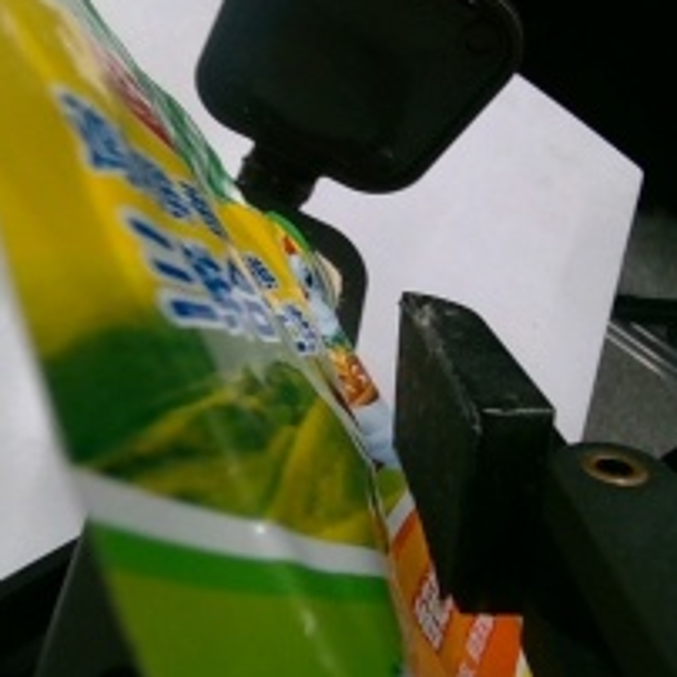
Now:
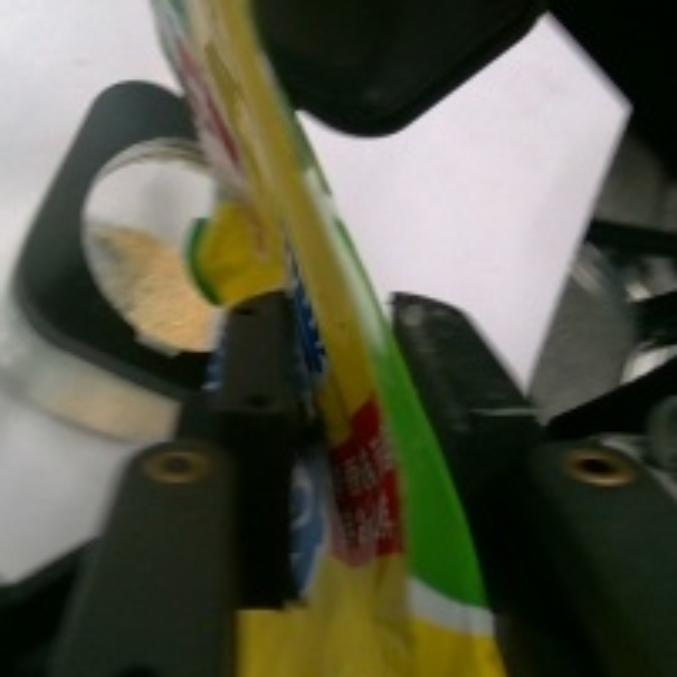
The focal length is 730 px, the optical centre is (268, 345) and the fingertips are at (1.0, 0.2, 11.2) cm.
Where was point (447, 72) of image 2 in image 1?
[449, 122]
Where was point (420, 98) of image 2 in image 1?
[430, 148]
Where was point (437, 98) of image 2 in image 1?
[444, 147]
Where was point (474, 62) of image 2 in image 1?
[470, 110]
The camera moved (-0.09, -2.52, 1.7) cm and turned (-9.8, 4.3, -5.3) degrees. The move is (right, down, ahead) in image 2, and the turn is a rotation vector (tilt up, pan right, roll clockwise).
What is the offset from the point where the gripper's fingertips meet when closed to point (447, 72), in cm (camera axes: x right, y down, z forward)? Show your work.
Same point in image 1: (449, 122)
Lens distortion: small
Without the rotation = (449, 122) rotated by (9.8, -4.3, 5.3) degrees = (429, -1)
Parallax in y = -1 − 72 = -73 px
Pixels from centre = -1 − 345 = -346 px
Depth = (focal length × move down − pixels from centre × move ahead) ÷ parallax = (730 × (-2.52) − (-346) × 1.7) ÷ (-73) = (-1839.6 − (-588.2)) ÷ (-73) = -1251.4 ÷ (-73) = 17.1 cm
Right of the camera = (x − centre x) × depth ÷ focal length = (447 − 268) × 17.1 ÷ 730 = 4.2 cm
Down from the camera = (y − centre y) × depth ÷ focal length = (72 − 345) × 17.1 ÷ 730 = -6.4 cm
From the fingertips = (right, down, depth) − fingertips = (4.2, -6.4, 17.1) − (1.0, 0.2, 11.2) = (3.2, -6.6, 5.9) cm
Is that point where the fingertips would close? no
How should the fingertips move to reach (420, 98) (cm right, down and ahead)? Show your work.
Same point in image 1: (430, 148)
Lens distortion: small
Without the rotation = (430, 148) rotated by (9.8, -4.3, 5.3) degrees = (406, 25)
Parallax in y = 25 − 98 = -73 px
Pixels from centre = 25 − 345 = -320 px
Depth = (focal length × move down − pixels from centre × move ahead) ÷ parallax = (730 × (-2.52) − (-320) × 1.7) ÷ (-73) = (-1839.6 − (-544)) ÷ (-73) = -1295.6 ÷ (-73) = 17.7 cm
Right of the camera = (x − centre x) × depth ÷ focal length = (420 − 268) × 17.7 ÷ 730 = 3.7 cm
Down from the camera = (y − centre y) × depth ÷ focal length = (98 − 345) × 17.7 ÷ 730 = -6.0 cm
From the fingertips = (right, down, depth) − fingertips = (3.7, -6.0, 17.7) − (1.0, 0.2, 11.2) = (2.7, -6.2, 6.5) cm
Is that point where the fingertips would close? no
